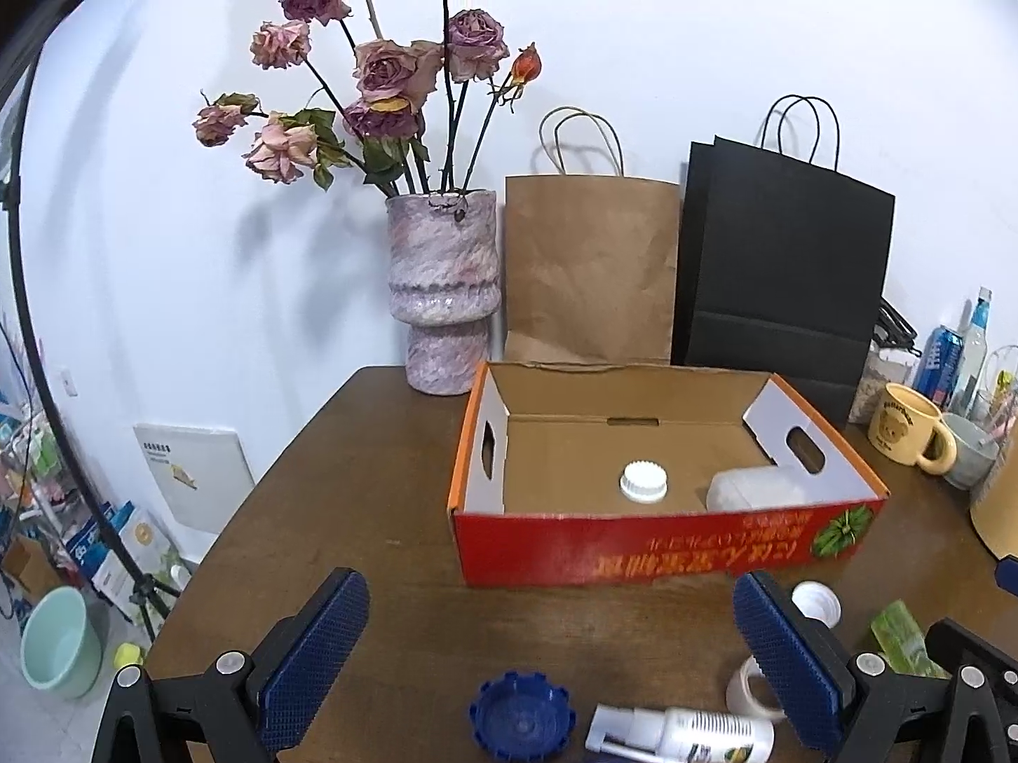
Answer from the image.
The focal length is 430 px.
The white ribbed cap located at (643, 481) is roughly 4.1 centimetres across.
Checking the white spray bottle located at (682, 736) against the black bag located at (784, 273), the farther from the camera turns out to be the black bag.
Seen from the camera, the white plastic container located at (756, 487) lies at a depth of 31.1 centimetres.
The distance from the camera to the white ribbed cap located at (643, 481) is 35.5 centimetres.
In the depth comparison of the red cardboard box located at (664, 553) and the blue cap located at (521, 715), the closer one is the blue cap.
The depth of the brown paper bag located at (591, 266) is 45.7 centimetres.
